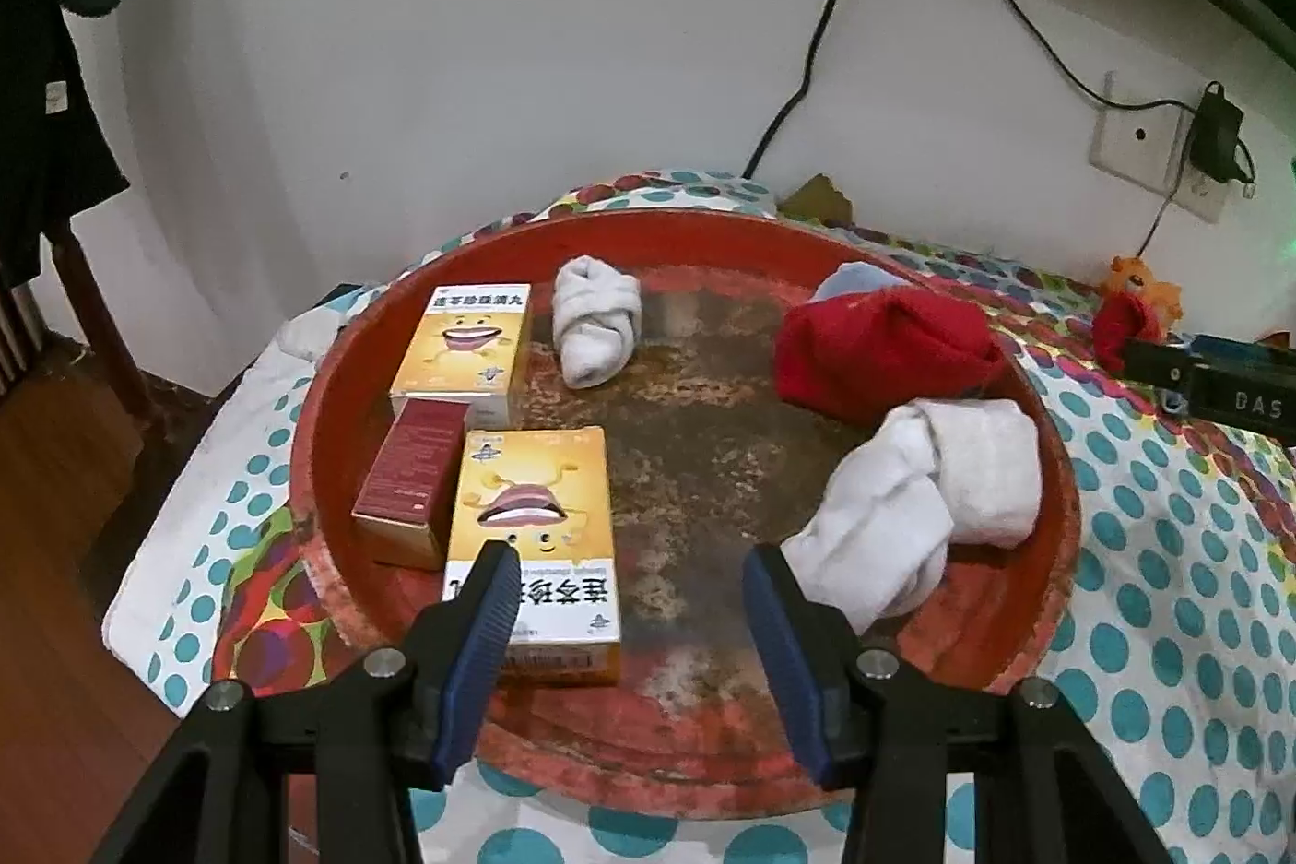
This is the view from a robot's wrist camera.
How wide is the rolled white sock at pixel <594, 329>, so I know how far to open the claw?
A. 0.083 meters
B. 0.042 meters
B
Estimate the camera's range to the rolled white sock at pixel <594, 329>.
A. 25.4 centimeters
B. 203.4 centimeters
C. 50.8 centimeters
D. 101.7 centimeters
A
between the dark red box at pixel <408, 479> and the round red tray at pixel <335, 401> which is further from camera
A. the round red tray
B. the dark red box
A
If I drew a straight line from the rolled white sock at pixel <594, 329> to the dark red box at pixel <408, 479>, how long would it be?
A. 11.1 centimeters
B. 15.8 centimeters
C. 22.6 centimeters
A
